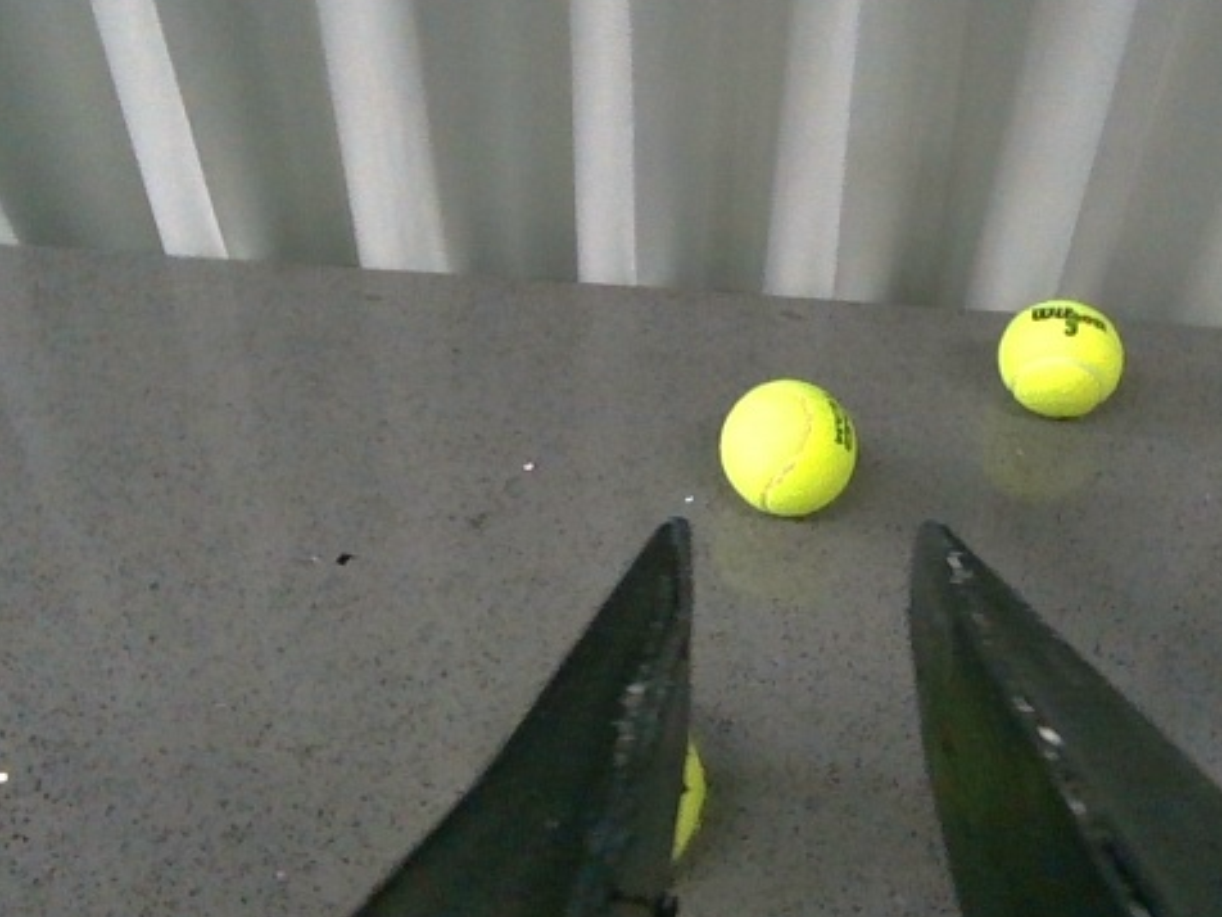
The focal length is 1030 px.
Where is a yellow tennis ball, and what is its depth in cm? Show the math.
Location: (789, 435)
Edge pixels: (740, 400), (836, 496)
Apparent size = √((836 - 740)² + (496 - 400)²) = 136 px
Actual size ≈ 6.6 cm
Distance from the camera = focal length · actual size / apparent size = 1030 · 6.6 / 136 = 50.0 cm
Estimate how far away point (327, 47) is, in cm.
64.6
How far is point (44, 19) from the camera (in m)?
0.659
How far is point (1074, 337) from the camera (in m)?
0.573
